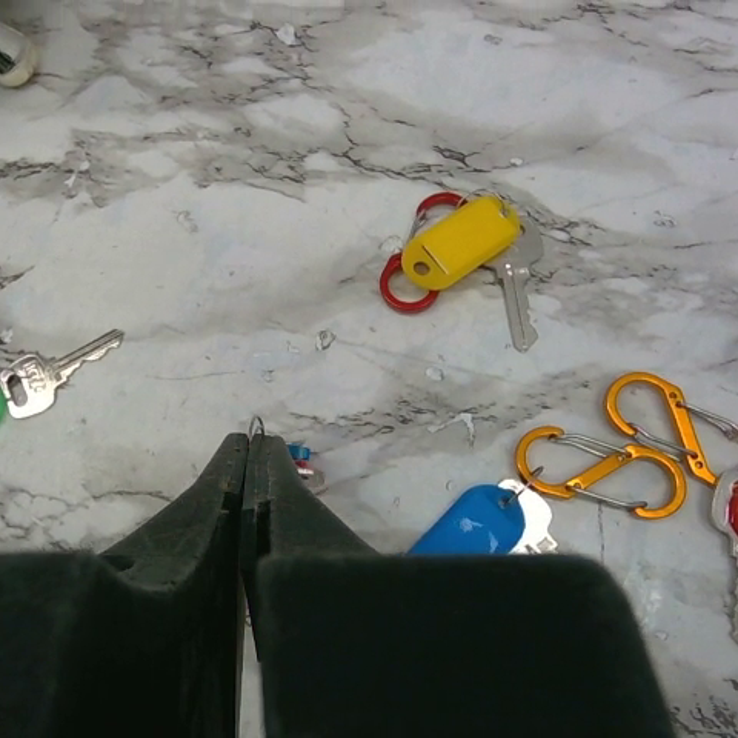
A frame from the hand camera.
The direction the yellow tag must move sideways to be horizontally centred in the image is left.
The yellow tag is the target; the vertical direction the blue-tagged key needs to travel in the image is up.
